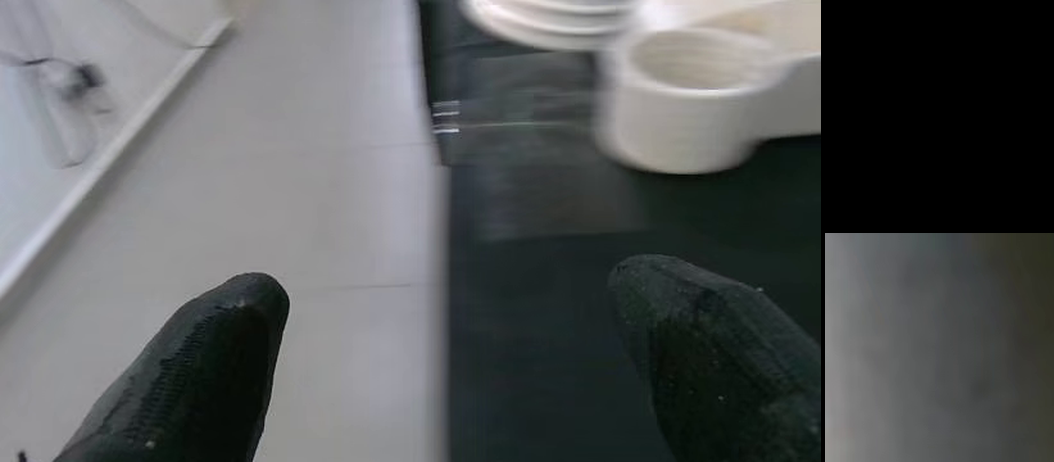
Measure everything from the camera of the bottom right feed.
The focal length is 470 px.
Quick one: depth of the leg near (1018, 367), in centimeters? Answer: In this image, the depth of the leg near (1018, 367) is roughly 4.6 cm.
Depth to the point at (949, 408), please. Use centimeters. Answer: The point at (949, 408) sits 4.9 cm from the camera.
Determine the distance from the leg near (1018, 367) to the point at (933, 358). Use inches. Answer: distance from the leg near (1018, 367) to the point at (933, 358) is roughly 0.3 in
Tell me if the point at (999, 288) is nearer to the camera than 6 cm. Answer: Yes.
